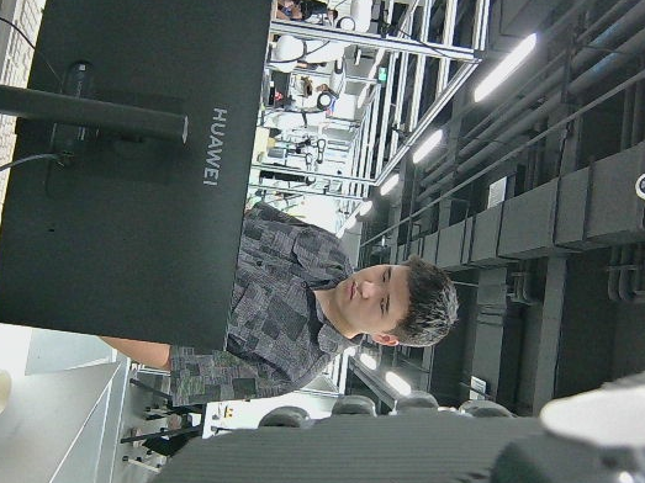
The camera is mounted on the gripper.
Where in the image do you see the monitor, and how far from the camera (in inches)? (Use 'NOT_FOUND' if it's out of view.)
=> <165, 198>, 30.1 inches
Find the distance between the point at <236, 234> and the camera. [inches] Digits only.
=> 30.2
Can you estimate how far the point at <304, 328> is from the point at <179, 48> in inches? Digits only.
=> 23.2
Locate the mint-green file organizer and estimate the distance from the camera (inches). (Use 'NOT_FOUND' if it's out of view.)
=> NOT_FOUND
